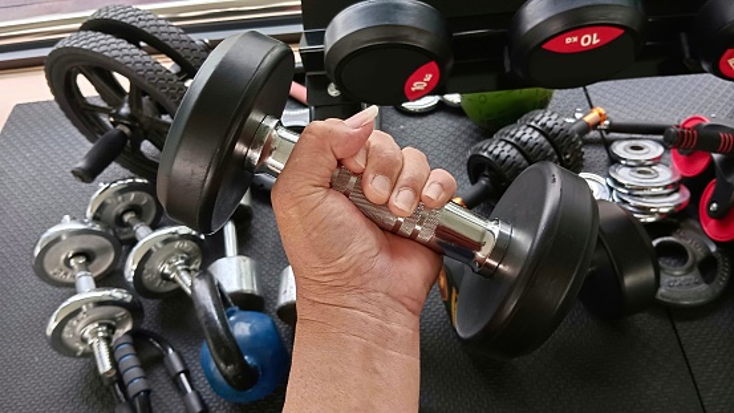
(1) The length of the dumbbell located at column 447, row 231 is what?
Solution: Around 291 millimetres.
